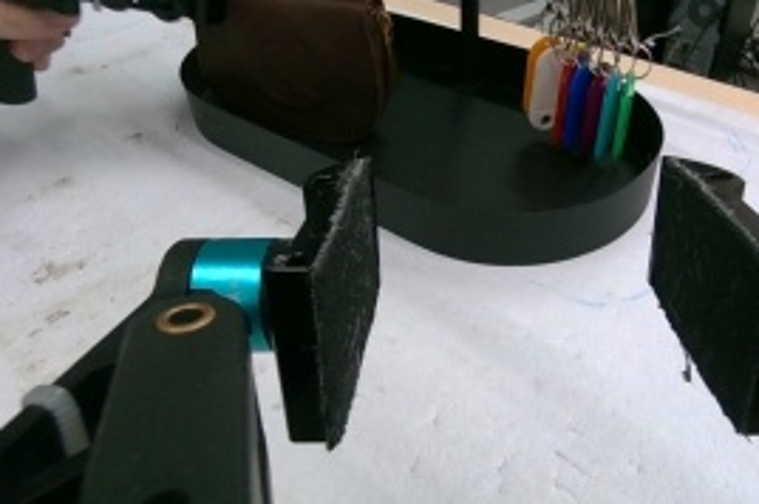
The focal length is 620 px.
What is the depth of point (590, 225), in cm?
26.6
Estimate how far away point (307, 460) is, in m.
0.202
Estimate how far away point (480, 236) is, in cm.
26.4
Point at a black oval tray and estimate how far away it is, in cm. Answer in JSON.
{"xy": [519, 213], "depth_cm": 25.2}
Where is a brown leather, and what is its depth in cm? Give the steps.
Pixel: (298, 63)
Endpoints: (199, 36), (395, 78)
Apparent size = sqrt((395 - 199)^2 + (78 - 36)^2) = 200 px
Physical size: about 10.8 cm
Distance = focal length * physical size / apparent size = 620 * 10.8 / 200 = 33.5 cm
